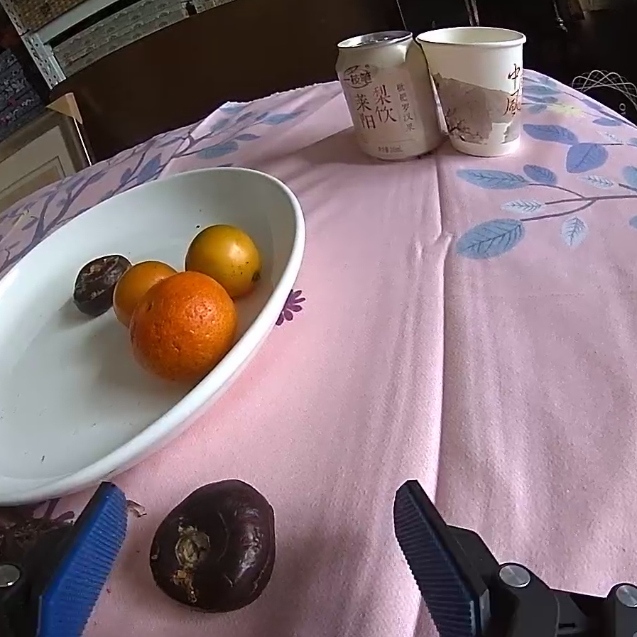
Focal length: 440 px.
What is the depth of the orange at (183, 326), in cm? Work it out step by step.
Real size ≈ 4.5 cm
Endpoints: (148, 369), (219, 284)
Size in the image = √((219 - 148)² + (369 - 284)²) = 111 px
Depth = focal length × real size / size in the image = 440 × 4.5 / 111 = 17.8 cm
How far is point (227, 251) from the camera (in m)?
0.199
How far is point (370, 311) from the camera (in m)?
0.192
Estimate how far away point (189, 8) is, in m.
0.802
